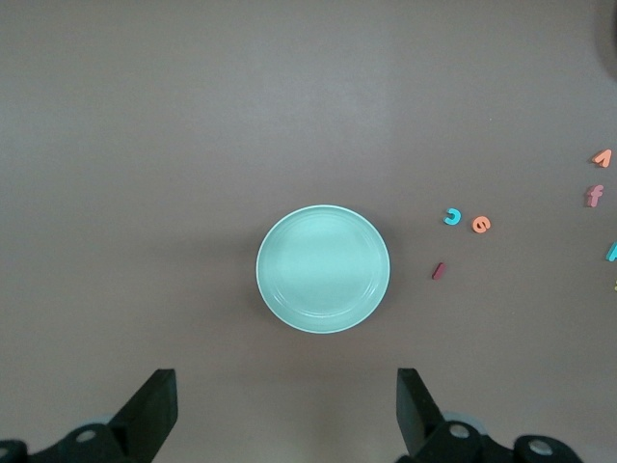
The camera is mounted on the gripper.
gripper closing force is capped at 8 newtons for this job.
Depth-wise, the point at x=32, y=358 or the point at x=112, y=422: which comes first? I'd say the point at x=112, y=422.
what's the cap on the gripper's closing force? it's capped at 8 newtons.
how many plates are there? there is one plate.
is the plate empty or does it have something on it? the plate is empty.
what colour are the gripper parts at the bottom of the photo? they're black.
